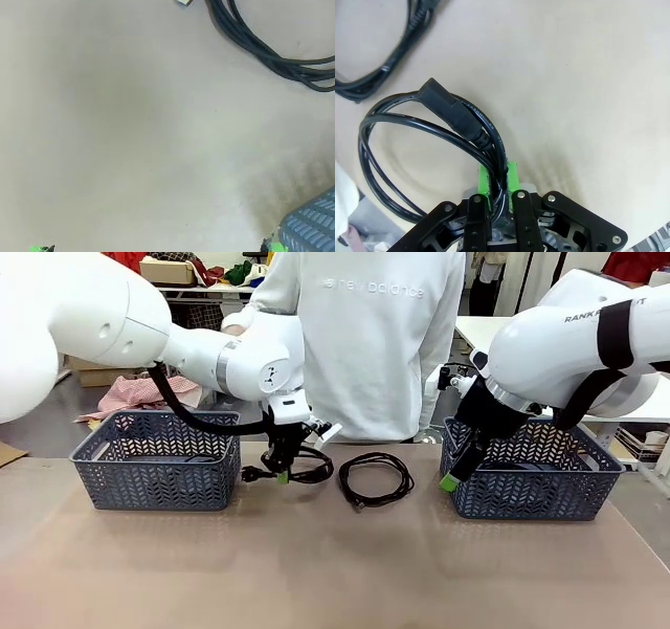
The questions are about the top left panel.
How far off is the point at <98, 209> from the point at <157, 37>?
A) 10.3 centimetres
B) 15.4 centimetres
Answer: B
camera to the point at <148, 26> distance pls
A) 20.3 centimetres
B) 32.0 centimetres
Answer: B
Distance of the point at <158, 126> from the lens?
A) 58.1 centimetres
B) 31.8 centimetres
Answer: B
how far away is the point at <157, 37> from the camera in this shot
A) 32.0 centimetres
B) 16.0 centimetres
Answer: A
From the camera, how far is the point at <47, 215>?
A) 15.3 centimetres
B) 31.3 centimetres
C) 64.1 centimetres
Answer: B
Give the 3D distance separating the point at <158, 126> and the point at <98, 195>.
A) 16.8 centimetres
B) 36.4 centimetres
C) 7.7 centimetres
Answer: C
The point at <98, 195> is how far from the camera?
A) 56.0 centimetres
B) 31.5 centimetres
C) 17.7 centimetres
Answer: B
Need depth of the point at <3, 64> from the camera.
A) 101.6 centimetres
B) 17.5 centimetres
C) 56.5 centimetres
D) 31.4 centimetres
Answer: D
